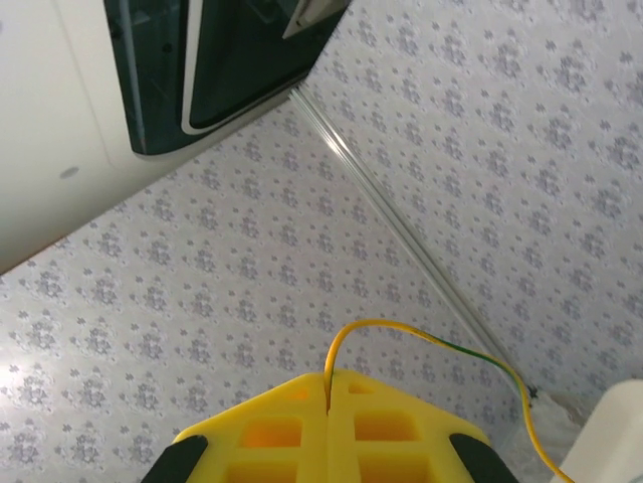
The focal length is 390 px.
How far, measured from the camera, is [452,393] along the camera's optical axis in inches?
36.60

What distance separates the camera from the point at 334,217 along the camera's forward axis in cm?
91.0

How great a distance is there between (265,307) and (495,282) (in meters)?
0.501

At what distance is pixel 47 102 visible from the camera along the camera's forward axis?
6.740 ft

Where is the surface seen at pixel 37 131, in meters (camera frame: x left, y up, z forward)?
(1.601, 0.621, 2.179)

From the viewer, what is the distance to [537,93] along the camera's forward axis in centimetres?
55.8

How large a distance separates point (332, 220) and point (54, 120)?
83.91 inches

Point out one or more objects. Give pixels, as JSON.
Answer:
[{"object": "yellow cable", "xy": [422, 335]}]

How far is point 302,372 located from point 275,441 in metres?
0.771

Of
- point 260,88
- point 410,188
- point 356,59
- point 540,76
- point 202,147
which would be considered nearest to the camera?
point 540,76

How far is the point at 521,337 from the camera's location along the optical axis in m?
0.907

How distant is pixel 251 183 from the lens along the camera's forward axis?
85.2 centimetres

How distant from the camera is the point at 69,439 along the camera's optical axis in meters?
0.641

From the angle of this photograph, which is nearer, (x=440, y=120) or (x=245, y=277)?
(x=440, y=120)

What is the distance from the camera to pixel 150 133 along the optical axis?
3443 millimetres

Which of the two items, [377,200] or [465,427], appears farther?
[377,200]

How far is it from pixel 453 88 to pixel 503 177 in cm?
17.7

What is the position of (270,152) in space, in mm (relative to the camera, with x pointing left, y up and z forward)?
(117, 201, 884)
